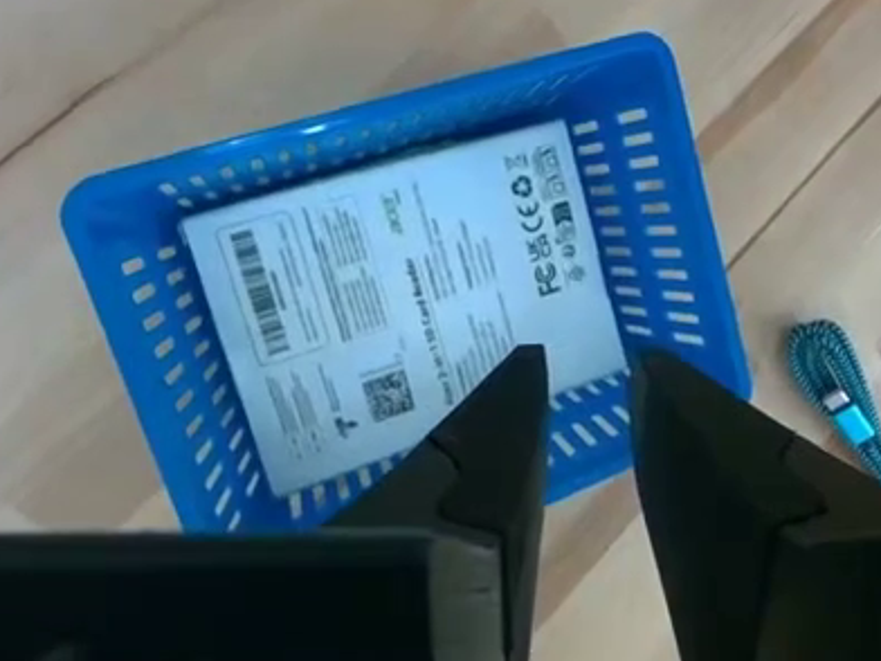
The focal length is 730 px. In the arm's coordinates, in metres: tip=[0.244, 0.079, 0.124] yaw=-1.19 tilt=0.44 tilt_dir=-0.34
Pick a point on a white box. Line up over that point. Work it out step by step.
White box: pixel (414, 311)
Spot straight below the gripper: (451, 301)
Gap right in the picture ≈ -0.011 m
Gap up in the picture ≈ -0.003 m
Picture right, in the arm's axes = (cos(yaw), sin(yaw)) = (cos(-1.19), sin(-1.19)) = (0.372, -0.928)
Picture up, in the arm's axes = (-sin(yaw), cos(yaw)) = (0.928, 0.372)
Move = gap right × picture right + gap up × picture up = -0.011 × (0.372, -0.928) + (-0.003) × (0.928, 0.372) = (-0.007, 0.009) m
Target = tip + move = (0.244, 0.079) + (-0.007, 0.009) = (0.237, 0.088) m
Length of the move = √((-0.007)² + 0.009²) = 0.011 m
Lined up before the move (within 0.02 m)? 0.011 < 0.02, so yes
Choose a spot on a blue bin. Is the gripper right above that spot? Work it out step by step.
Blue bin: pixel (122, 221)
Spot straight below the gripper: (451, 301)
Gap right in the picture ≈ -0.086 m
Gap up in the picture ≈ 0.024 m
Picture right, in the arm's axes = (cos(yaw), sin(yaw)) = (cos(-1.19), sin(-1.19)) = (0.372, -0.928)
Picture up, in the arm's axes = (-sin(yaw), cos(yaw)) = (0.928, 0.372)
Move = gap right × picture right + gap up × picture up = -0.086 × (0.372, -0.928) + 0.024 × (0.928, 0.372) = (-0.010, 0.089) m
Target = tip + move = (0.244, 0.079) + (-0.010, 0.089) = (0.234, 0.168) m
Length of the move = √((-0.010)² + 0.089²) = 0.090 m
Lined up (within 0.02 m)? 0.090 ≥ 0.02, so no
